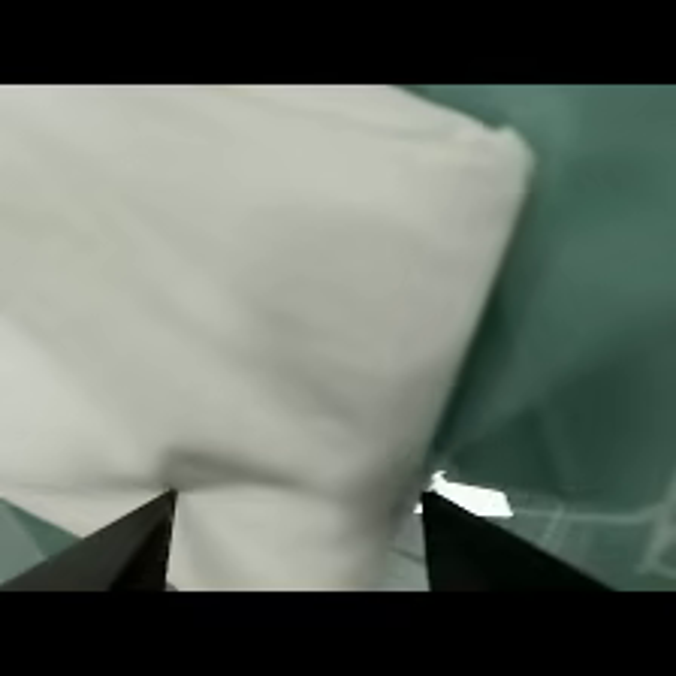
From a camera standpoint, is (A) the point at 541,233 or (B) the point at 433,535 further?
(B) the point at 433,535

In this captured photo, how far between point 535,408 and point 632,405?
1.9 cm

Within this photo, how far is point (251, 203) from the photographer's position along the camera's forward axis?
0.518ft

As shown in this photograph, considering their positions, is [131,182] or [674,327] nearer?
[674,327]

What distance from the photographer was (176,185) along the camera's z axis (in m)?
0.17

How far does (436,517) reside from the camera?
177 millimetres

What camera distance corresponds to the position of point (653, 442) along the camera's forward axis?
0.14 metres

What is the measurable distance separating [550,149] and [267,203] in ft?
0.20

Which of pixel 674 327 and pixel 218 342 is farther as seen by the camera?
pixel 218 342

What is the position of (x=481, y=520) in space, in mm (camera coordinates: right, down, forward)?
(46, 36, 170)

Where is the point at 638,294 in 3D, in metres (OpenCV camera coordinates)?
(0.062, -0.015, 0.125)

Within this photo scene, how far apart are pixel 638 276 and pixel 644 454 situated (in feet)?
0.12

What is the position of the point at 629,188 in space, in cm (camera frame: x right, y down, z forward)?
(5.7, -3.2, 11.8)

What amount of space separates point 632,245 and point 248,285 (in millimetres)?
84

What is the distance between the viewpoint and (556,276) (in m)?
0.13

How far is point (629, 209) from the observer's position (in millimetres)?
120

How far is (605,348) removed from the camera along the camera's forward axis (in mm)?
134

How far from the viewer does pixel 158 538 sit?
17.4 cm

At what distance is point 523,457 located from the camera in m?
0.16

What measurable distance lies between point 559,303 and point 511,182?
0.03 m
